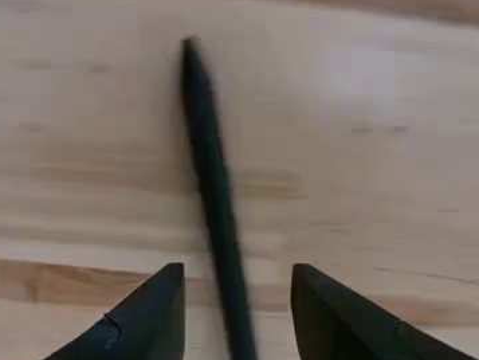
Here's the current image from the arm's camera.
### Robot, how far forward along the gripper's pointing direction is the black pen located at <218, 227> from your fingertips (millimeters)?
approx. 35mm

